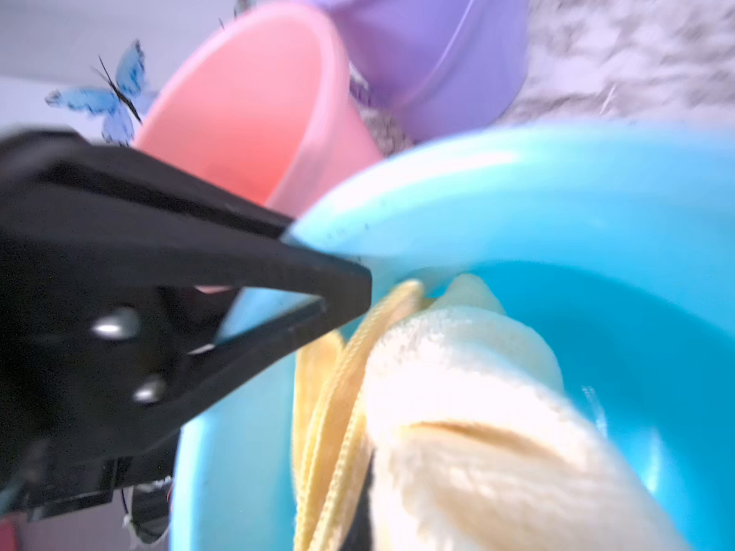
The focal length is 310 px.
What distance separates the blue wall at 619,191 from the camera? Report lengths in cm. Approx. 5.4 centimetres
depth of the surface at 42,48 relative to the surface at 483,83, how much more
Report lengths in cm. Approx. 19.5 centimetres
In the actual world, the blue wall at 619,191 is how far from the surface at 206,528? Report lengths in cm. Approx. 14.1 centimetres
How far apart are the surface at 108,381 and the surface at 301,82 in real space, point to point? Report lengths in cm. Approx. 23.6 centimetres
From where the camera is, is the surface at 108,381 the more distant one compared to the surface at 301,82? Write 1 for yes and 0 for no. 0
what is distance between the surface at 244,225 and the surface at 511,42
Report lengths in cm. Approx. 25.4 centimetres
depth of the surface at 244,225
Report lengths in cm. Approx. 8.7 centimetres
